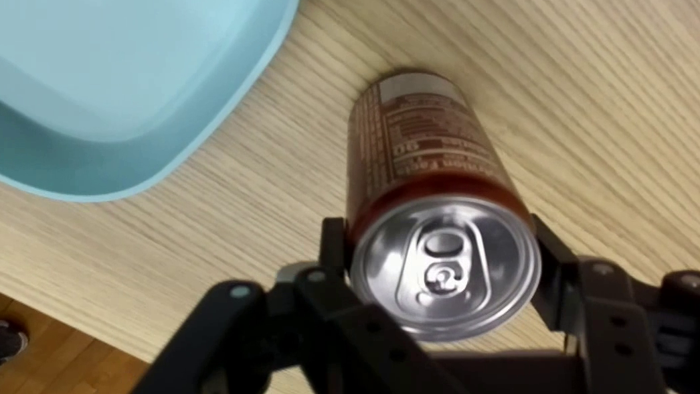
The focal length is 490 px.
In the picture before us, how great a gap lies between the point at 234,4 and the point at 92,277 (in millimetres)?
173

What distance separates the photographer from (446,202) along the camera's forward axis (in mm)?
132

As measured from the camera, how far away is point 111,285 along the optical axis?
274mm

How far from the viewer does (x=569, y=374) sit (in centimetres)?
9.4

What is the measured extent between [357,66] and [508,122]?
0.072m

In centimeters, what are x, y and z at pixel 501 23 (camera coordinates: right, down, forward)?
(6.1, -7.0, 20.0)

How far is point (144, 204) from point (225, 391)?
0.563 ft

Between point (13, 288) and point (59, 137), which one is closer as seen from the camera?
point (59, 137)

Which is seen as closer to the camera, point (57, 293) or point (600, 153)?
point (600, 153)

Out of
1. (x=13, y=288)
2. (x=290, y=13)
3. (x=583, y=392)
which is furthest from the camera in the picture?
(x=13, y=288)

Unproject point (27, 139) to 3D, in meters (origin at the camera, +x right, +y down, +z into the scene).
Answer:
(-0.141, -0.025, 0.213)

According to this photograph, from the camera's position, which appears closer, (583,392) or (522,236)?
(583,392)

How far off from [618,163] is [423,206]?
0.145 metres

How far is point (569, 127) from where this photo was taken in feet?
0.730

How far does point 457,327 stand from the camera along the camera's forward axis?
0.480 feet

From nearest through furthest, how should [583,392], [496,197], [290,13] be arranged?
[583,392]
[496,197]
[290,13]

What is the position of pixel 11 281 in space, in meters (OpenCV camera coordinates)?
(-0.191, 0.047, 0.274)

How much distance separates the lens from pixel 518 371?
95 millimetres

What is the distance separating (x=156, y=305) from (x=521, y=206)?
0.733 feet

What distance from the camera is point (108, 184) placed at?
0.696 ft

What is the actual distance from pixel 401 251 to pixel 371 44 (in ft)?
0.340

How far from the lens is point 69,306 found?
28.3 cm

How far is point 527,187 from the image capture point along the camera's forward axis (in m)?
0.239
